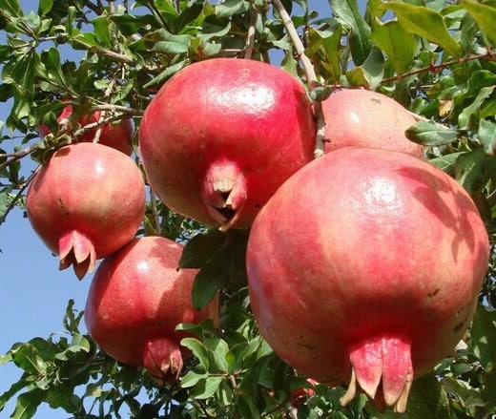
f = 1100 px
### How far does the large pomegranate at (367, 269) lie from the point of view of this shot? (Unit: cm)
45.5 centimeters

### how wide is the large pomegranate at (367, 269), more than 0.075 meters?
Yes

